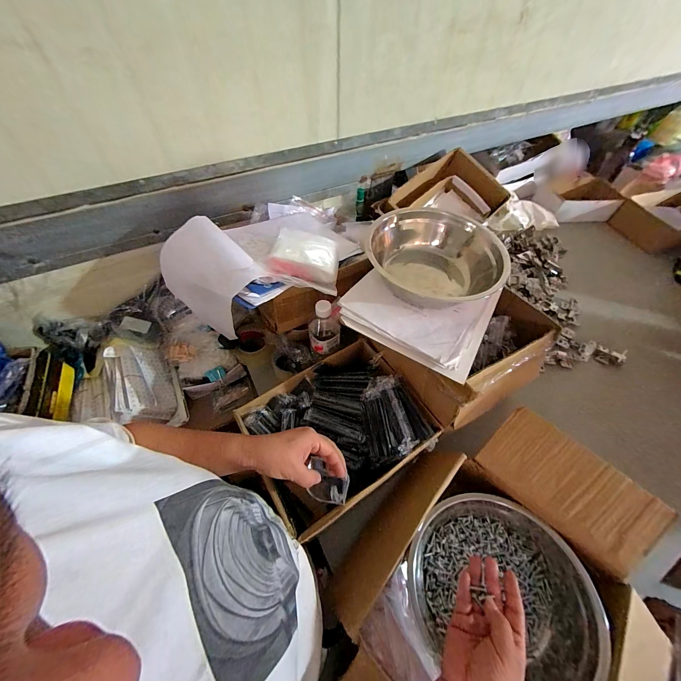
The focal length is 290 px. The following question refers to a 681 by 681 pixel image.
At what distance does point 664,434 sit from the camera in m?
0.622

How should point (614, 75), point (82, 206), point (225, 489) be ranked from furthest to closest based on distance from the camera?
1. point (614, 75)
2. point (82, 206)
3. point (225, 489)

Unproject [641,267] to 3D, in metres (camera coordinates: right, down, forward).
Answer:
(1.047, -0.255, 0.994)

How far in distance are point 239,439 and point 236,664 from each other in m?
0.208

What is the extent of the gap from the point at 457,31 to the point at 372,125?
0.220 meters

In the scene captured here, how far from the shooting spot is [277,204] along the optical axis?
2.325 feet

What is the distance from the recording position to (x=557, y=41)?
0.699 m

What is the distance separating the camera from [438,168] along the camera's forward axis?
0.792 metres

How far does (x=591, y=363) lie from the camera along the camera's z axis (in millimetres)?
752

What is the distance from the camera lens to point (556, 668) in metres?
0.421

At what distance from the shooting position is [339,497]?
1.306 ft

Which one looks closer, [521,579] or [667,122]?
[521,579]

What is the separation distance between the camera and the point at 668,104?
1.191 meters

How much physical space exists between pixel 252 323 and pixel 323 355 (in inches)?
9.52

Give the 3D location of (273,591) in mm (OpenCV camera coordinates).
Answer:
(-64, 240, 273)

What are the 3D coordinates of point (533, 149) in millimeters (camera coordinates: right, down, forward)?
(719, -712, 1067)

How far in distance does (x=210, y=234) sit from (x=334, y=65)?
16.26 inches

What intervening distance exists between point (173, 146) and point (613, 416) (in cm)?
110.3

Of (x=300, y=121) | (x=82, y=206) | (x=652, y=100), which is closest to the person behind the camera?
(x=82, y=206)

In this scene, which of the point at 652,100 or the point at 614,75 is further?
the point at 652,100

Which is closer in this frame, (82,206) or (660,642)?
(660,642)

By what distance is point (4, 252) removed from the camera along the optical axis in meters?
0.542

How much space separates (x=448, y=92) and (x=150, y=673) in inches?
39.74
